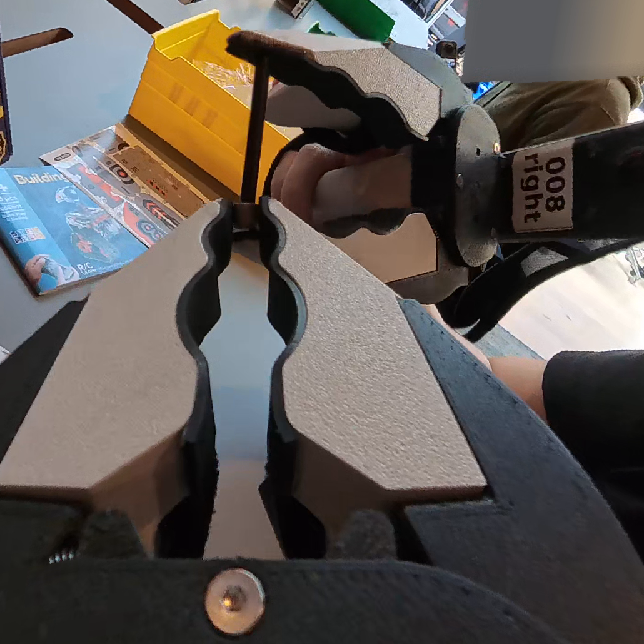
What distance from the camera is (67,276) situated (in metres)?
0.366

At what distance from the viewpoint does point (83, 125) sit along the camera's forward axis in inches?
18.85

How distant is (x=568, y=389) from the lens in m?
0.421

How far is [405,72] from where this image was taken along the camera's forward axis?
0.184 metres

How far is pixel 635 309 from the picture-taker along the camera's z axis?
4.696m

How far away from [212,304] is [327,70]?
0.300 ft

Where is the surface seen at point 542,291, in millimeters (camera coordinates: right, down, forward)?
(1442, -266, 3685)

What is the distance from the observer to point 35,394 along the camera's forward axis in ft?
0.242

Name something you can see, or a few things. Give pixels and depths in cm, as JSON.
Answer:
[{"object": "booklet", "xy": [65, 228], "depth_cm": 39.1}, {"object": "yellow bin", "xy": [189, 98], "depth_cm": 51.1}, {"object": "thin black axle", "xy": [253, 124], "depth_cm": 14.1}, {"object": "grey table", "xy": [65, 92], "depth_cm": 48.8}]

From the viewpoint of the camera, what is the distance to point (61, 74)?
1.638 ft

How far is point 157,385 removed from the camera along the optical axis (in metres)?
0.078

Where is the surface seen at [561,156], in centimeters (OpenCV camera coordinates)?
(10.1, -7.5, 22.7)
